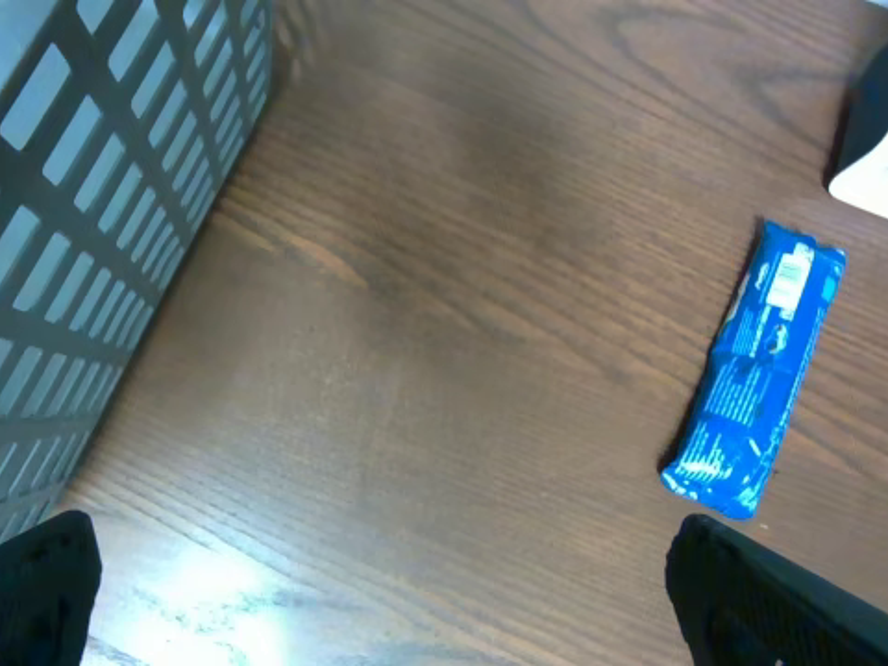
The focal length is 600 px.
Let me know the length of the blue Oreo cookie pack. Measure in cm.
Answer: 18.6 cm.
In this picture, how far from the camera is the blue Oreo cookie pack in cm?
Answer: 37.1 cm.
